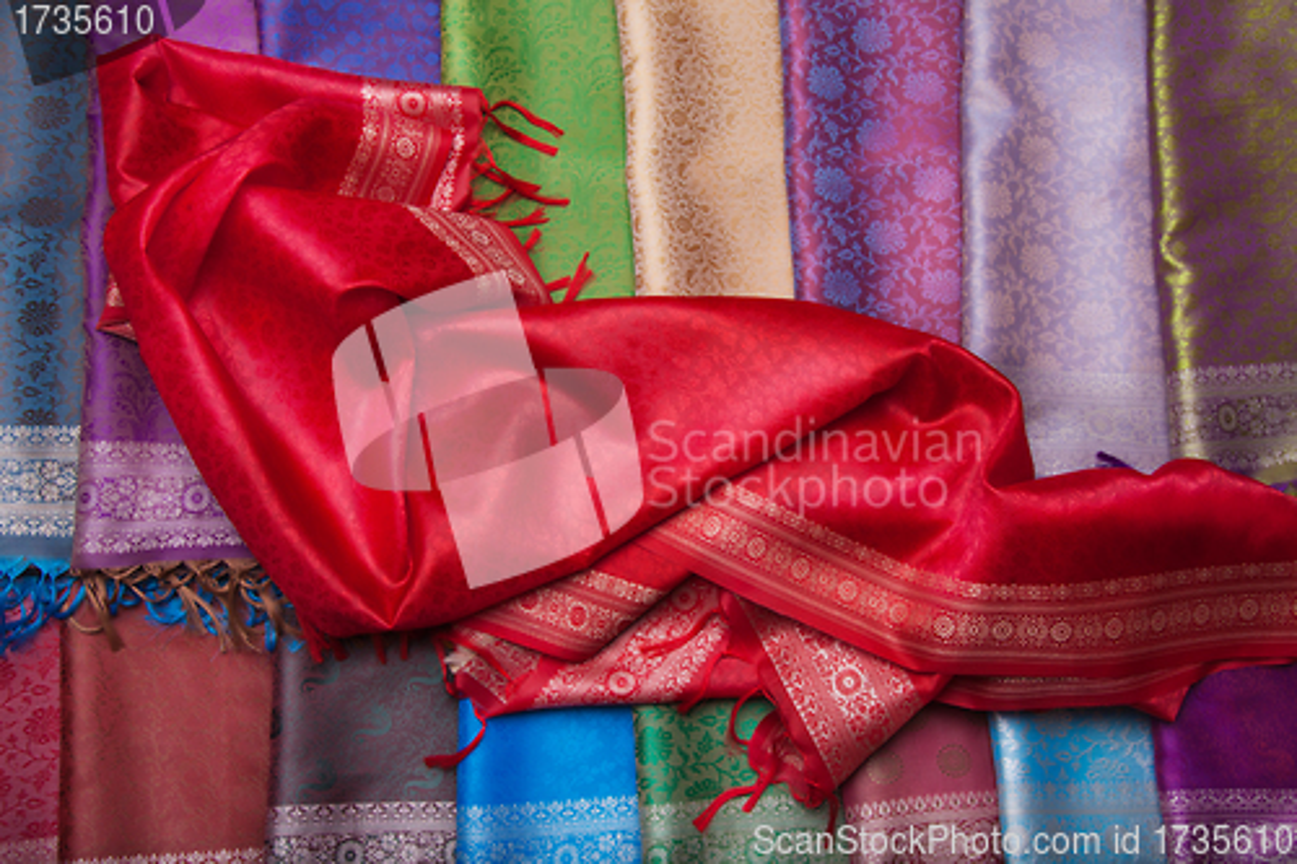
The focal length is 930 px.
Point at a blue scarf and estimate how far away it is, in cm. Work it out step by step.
Position in the image: (551, 787)
Endpoints: (460, 792), (634, 782)
Apparent span = √((634 − 460)² + (792 − 782)²) = 174 px
True span ≈ 13.0 cm
Depth = focal length × true span ÷ apparent span = 930 × 13.0 ÷ 174 = 69.5 cm
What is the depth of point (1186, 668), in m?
0.732
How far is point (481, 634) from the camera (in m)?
0.696
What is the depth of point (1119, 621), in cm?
71.2
